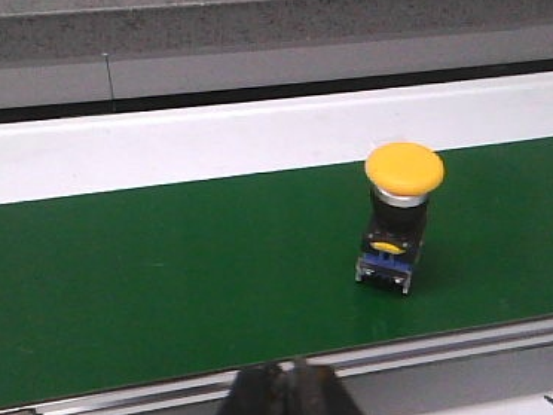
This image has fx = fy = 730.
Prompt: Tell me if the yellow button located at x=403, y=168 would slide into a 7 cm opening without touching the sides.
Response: Yes.

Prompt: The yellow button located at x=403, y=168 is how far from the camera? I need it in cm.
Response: 35.7 cm.

